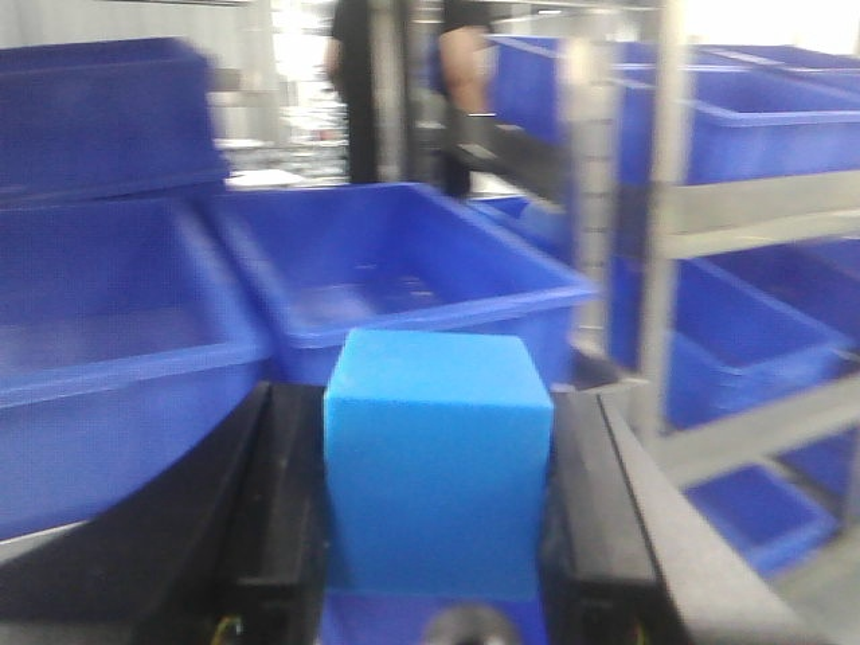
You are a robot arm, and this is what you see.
- camera depth of the blue block at 440,417: 96 millimeters
- object width the blue block at 440,417: 33 millimeters
